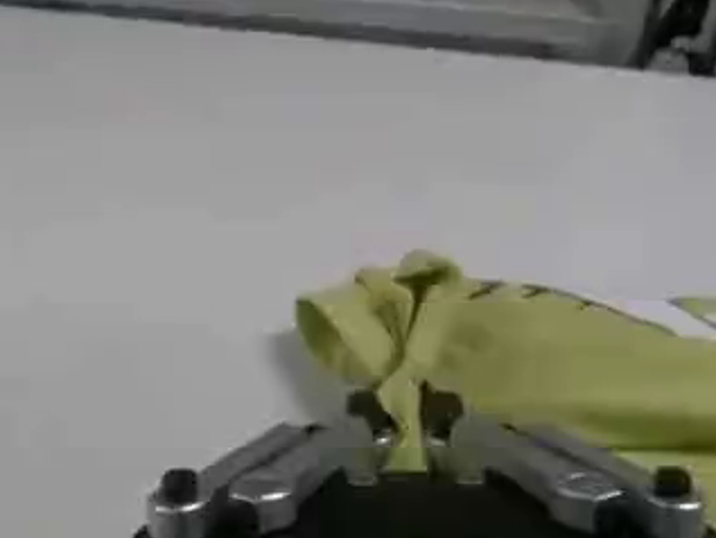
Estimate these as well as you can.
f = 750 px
- estimated 3D distance, the shirt at x=412, y=328 to the spot at x=484, y=32: 84 cm
- the spot at x=484, y=32 camera range: 100 cm
- lens-to-shirt at x=412, y=328 distance: 24 cm
- the spot at x=439, y=93 camera depth: 50 cm
- more remote of the spot at x=278, y=91 and the spot at x=249, y=313: The spot at x=278, y=91
